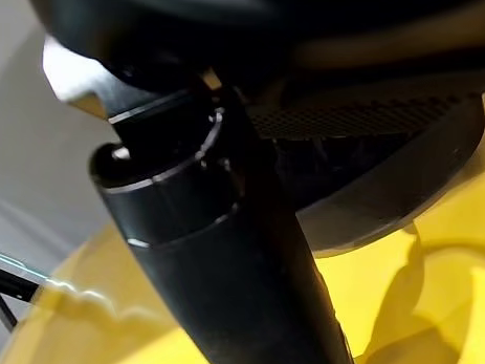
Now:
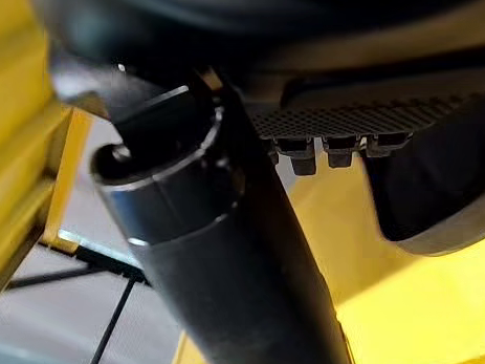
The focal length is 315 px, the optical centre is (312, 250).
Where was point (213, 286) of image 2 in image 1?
on the gripper
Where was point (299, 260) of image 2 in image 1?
on the gripper
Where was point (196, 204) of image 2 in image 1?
on the gripper
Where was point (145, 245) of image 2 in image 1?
on the gripper
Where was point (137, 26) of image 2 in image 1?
on the gripper
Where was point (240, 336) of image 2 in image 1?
on the gripper
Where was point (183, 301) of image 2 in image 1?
on the gripper
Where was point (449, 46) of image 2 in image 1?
on the gripper
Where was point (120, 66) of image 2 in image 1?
on the gripper
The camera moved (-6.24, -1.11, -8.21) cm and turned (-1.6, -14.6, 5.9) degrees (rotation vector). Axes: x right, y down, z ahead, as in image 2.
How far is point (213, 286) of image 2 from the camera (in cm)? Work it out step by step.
Match in image 1: it moves with the camera, so can't triangulate
Depth by eye ≈ 6.2 cm
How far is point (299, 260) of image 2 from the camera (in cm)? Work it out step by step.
Match in image 1: it moves with the camera, so can't triangulate
Depth by eye ≈ 7.0 cm
